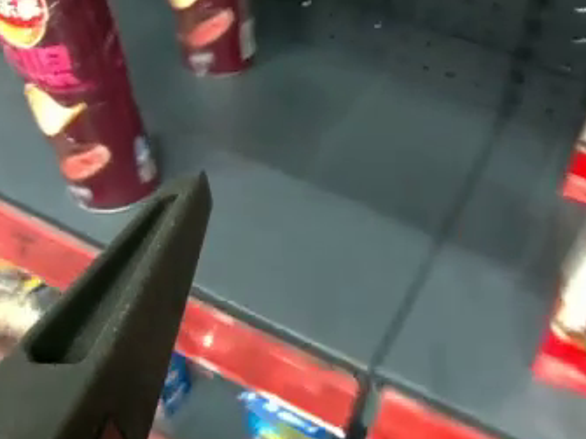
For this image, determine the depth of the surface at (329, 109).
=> It's about 478 mm away.
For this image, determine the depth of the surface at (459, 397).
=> It's about 319 mm away.
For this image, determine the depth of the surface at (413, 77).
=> It's about 497 mm away.
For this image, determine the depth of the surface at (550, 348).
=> It's about 302 mm away.
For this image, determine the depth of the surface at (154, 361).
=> It's about 98 mm away.
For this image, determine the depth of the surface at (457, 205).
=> It's about 407 mm away.
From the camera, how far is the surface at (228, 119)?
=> 475 mm, roughly.
